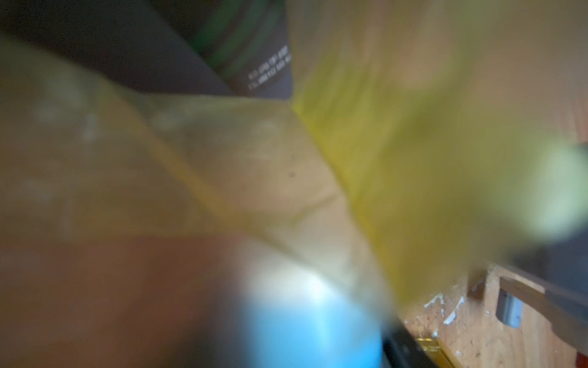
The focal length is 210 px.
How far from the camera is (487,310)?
0.495 ft

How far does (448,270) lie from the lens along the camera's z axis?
0.15m

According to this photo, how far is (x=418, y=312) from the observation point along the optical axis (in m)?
0.15

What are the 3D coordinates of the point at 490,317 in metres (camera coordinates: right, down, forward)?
(0.141, 0.096, 0.151)

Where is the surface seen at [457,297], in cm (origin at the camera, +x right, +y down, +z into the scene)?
(11.8, 8.3, 15.3)

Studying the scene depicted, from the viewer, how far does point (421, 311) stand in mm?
154

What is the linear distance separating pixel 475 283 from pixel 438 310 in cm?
3.2

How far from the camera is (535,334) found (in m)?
0.15

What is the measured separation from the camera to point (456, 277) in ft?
0.50

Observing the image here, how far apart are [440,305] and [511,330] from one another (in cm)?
5.1

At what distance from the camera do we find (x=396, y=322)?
73 millimetres

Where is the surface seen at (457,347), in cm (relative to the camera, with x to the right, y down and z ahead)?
(11.8, 11.7, 15.2)

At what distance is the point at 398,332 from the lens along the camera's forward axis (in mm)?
69

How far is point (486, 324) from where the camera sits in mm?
151
